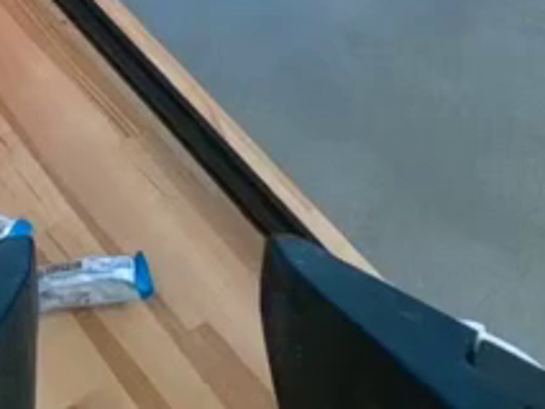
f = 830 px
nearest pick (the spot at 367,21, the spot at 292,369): spot at 292,369
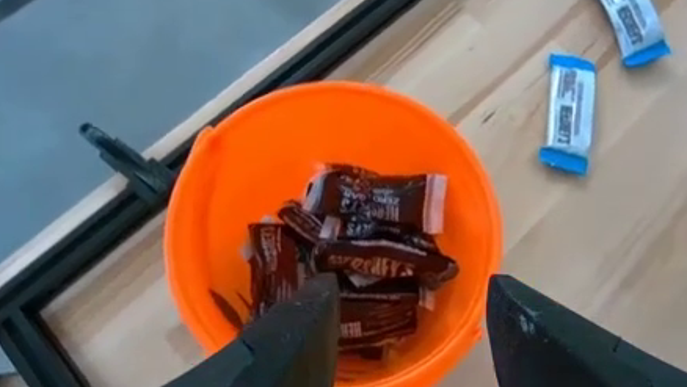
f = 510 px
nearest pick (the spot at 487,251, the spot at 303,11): spot at 487,251
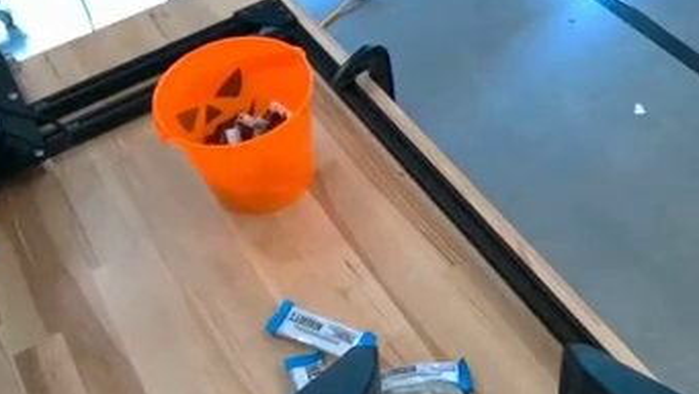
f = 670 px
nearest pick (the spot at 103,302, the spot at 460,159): spot at 103,302
